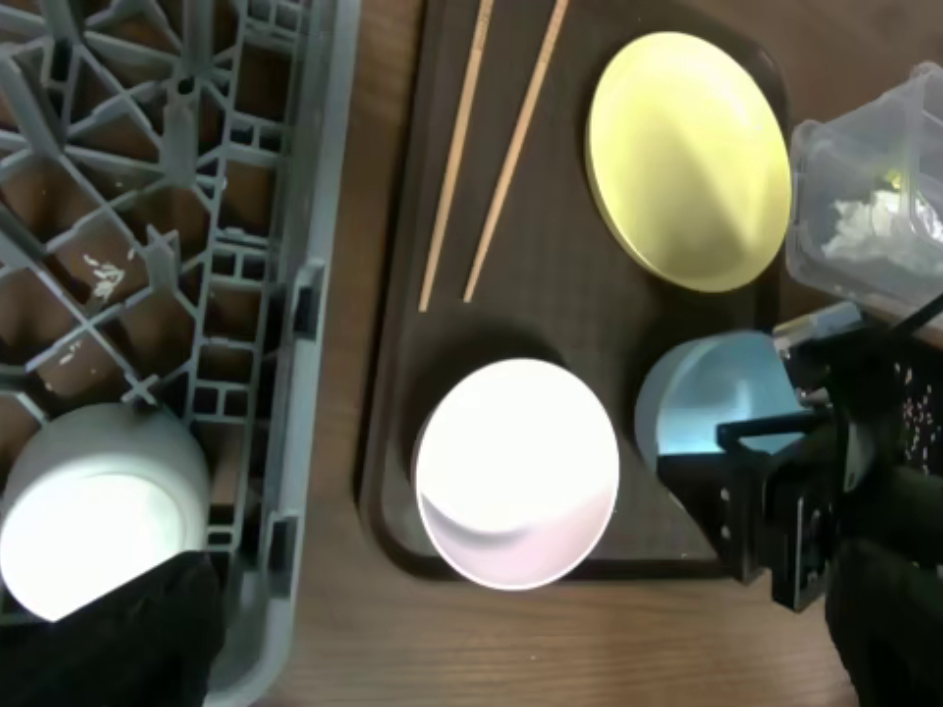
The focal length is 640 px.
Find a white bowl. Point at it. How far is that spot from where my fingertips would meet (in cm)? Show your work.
Where the fingertips would meet: at (508, 579), depth ≈ 9.5 cm
White bowl: at (517, 450), depth ≈ 37.8 cm
Ahead = object depth - fingertip depth = 37.8 - 9.5 = 28.3 cm
Right of the fingertips ≈ 0.3 cm
Down from the fingertips ≈ 2.3 cm
Straight-line distance = sqrt(ahead^2 + right^2 + down^2) = sqrt(28.3^2 + 0.3^2 + 2.3^2) = 28.4 cm
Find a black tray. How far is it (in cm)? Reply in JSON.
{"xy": [570, 307], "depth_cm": 41.1}
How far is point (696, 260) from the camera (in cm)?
45.7
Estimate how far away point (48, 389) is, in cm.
28.2
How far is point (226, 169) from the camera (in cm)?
31.7
